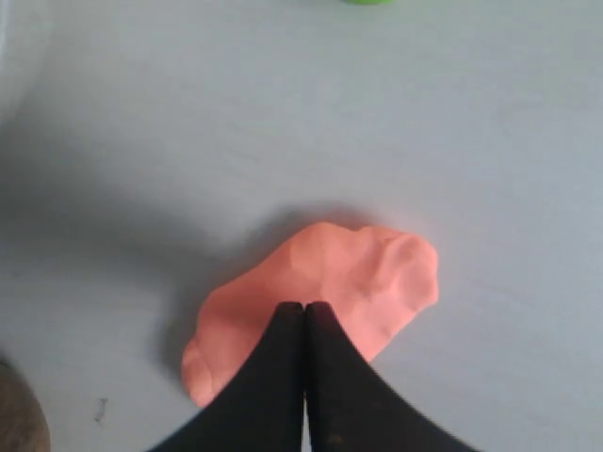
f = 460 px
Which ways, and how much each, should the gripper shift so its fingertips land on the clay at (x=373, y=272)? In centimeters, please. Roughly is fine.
right: 2 centimetres; up: 1 centimetre; forward: 1 centimetre

